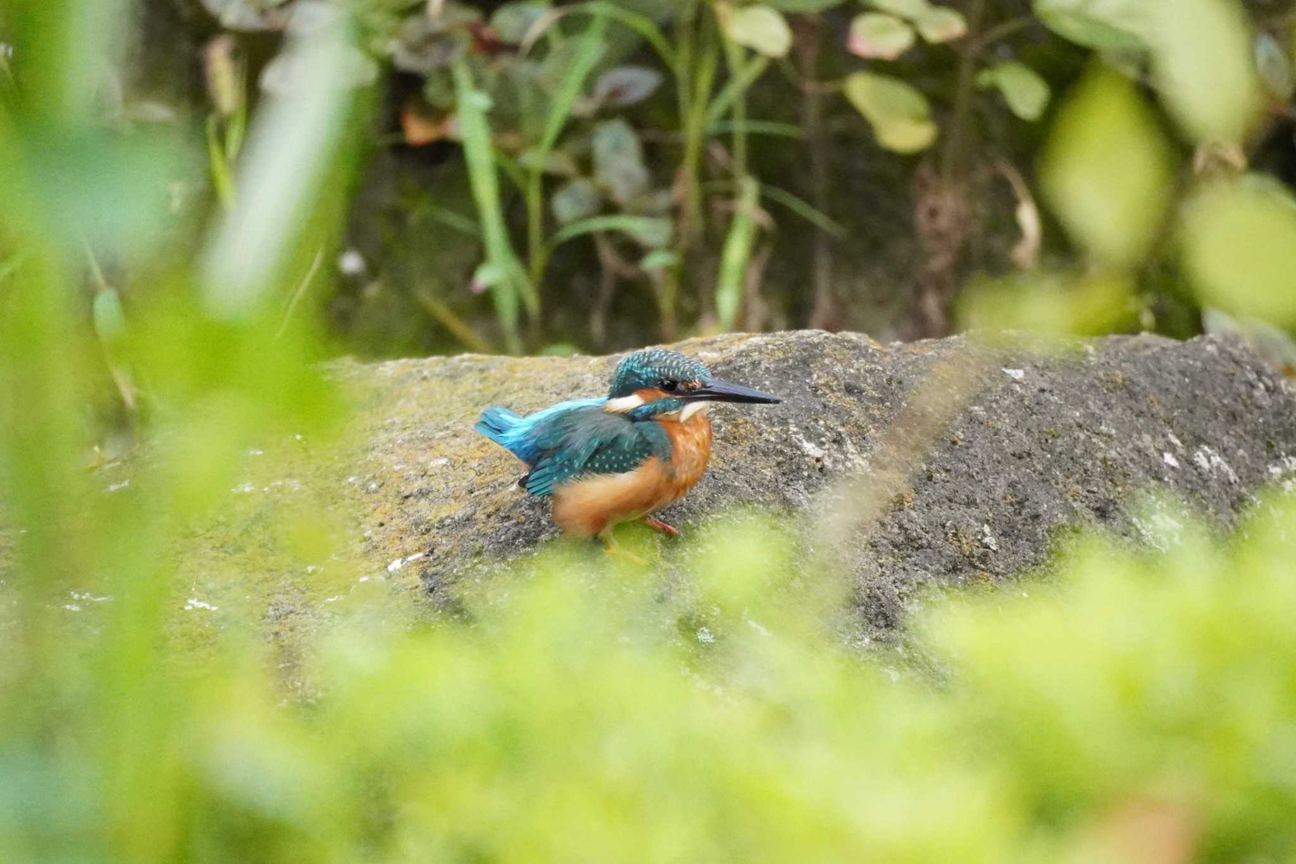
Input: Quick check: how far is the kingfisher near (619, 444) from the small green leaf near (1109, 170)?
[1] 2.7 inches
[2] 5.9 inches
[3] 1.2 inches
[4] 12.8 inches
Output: [4] 12.8 inches
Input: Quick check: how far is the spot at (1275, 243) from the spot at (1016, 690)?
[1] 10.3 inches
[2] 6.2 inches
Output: [2] 6.2 inches
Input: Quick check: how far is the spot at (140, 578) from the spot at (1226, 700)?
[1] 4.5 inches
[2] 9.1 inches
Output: [2] 9.1 inches
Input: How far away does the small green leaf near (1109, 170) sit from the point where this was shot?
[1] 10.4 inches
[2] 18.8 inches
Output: [2] 18.8 inches
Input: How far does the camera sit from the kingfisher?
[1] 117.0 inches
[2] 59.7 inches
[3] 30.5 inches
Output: [3] 30.5 inches
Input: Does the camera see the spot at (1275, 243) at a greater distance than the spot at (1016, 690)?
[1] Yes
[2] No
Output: [1] Yes
